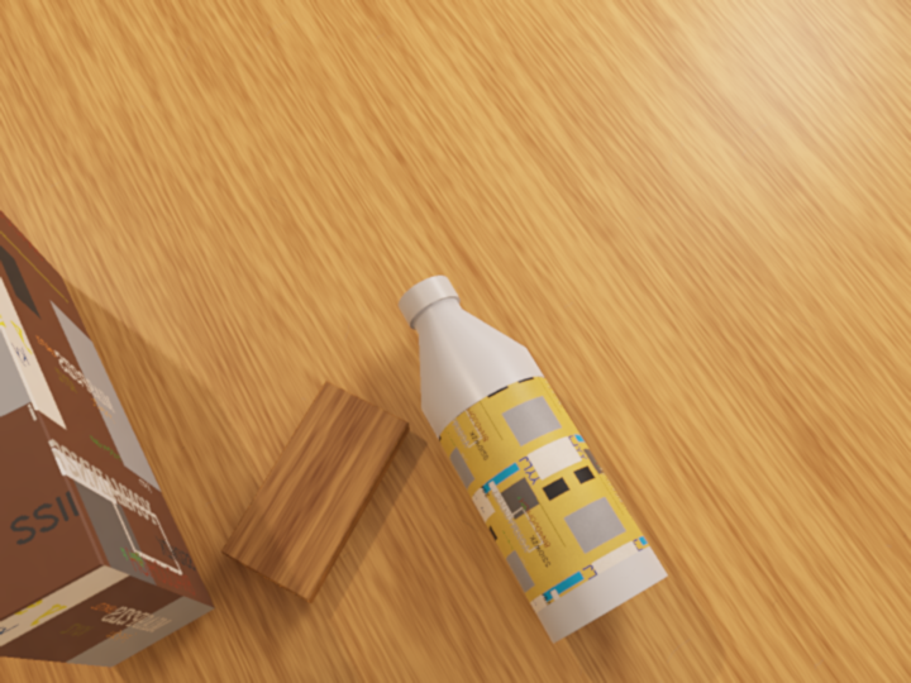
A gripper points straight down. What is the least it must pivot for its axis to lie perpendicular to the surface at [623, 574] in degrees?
about 13°
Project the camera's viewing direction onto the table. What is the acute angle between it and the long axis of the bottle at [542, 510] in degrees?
about 30°
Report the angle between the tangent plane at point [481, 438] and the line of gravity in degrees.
about 57°
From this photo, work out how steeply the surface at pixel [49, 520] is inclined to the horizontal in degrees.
about 0°
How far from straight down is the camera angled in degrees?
about 22°
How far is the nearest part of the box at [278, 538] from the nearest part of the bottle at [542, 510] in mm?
about 11 mm
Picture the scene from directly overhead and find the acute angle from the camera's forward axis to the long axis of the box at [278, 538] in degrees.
about 27°
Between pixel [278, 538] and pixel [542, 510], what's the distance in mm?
about 133 mm
